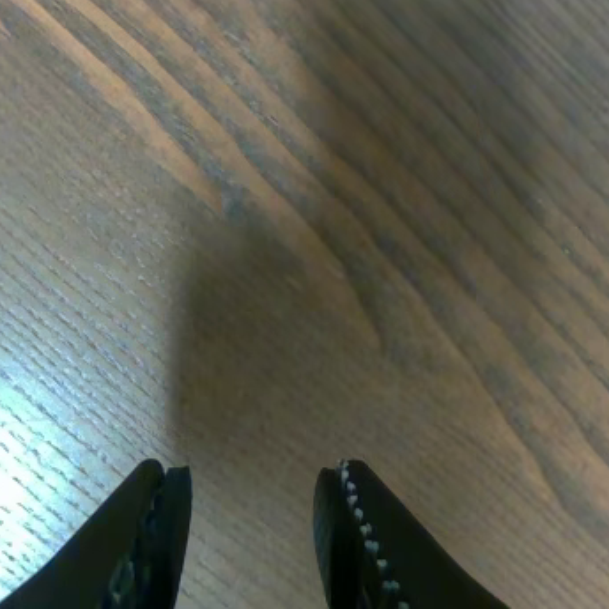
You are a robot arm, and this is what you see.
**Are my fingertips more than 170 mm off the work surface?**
Nope

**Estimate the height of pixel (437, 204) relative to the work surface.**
About 0 mm

